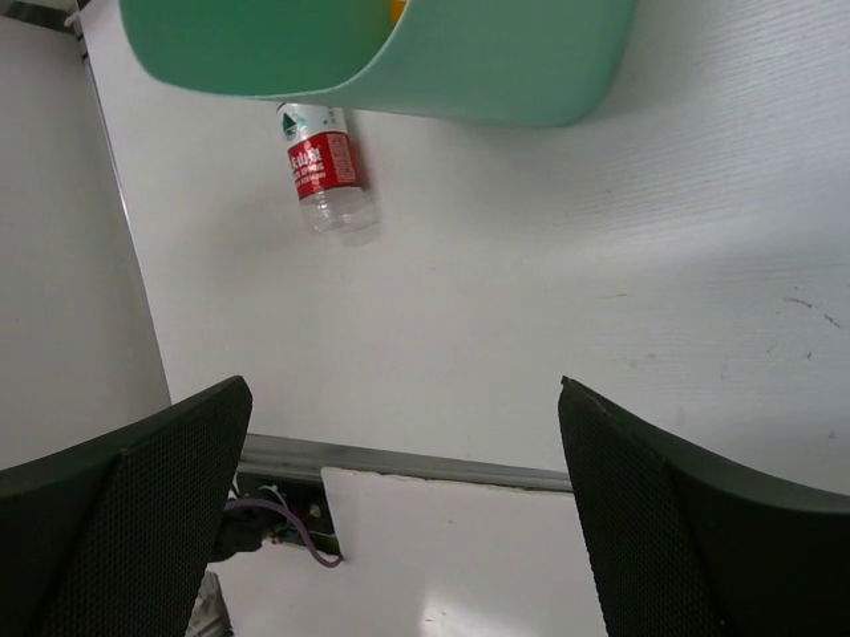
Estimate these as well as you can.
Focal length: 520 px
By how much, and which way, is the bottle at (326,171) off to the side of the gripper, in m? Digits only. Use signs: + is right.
-0.090
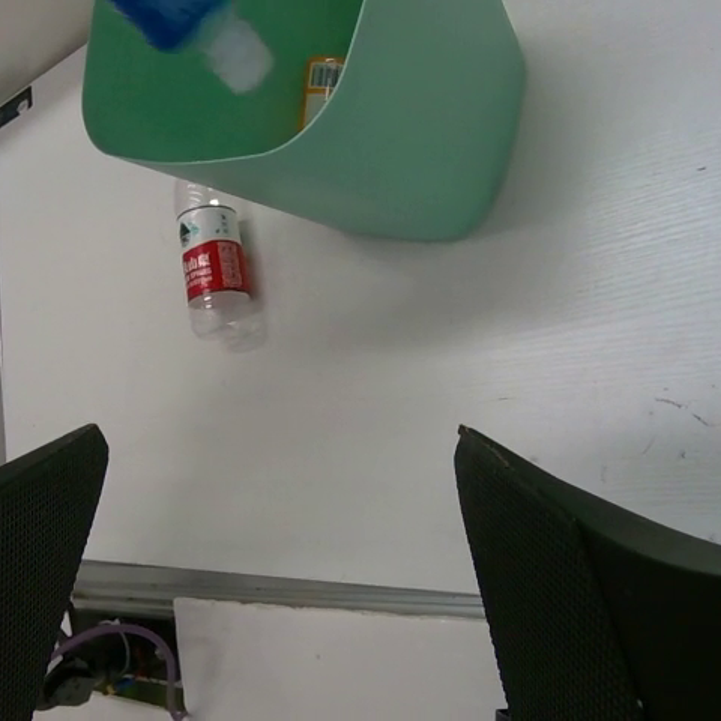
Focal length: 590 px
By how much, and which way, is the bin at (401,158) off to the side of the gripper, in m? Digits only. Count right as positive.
0.062
